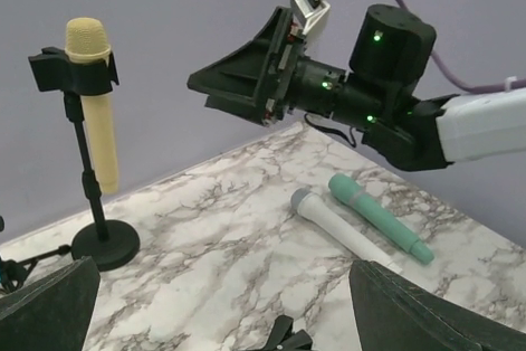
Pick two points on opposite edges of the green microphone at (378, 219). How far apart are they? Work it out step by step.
True size ≈ 23.1 cm
Opposite edges: (331, 177), (428, 262)
Apparent size = √((428 − 331)² + (262 − 177)²) = 129 px
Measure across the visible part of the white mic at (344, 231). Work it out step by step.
True size ≈ 22.9 cm
Opposite edges: (293, 194), (402, 272)
Apparent size = √((402 − 293)² + (272 − 194)²) = 134 px
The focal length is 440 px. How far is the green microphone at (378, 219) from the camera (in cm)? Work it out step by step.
Depth = focal length × true size / apparent size = 440 × 23.1 / 129 = 78.8 cm
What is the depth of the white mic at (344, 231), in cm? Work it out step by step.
Depth = focal length × true size / apparent size = 440 × 22.9 / 134 = 75.2 cm
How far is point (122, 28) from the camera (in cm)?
66.7
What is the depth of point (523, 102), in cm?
36.2
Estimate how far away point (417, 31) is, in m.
0.394
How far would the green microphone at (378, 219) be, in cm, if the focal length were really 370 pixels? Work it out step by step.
Depth = focal length × true size / apparent size = 370 × 23.1 / 129 = 66.3 cm
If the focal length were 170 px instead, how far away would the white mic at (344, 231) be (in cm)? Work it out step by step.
Depth = focal length × true size / apparent size = 170 × 22.9 / 134 = 29.1 cm
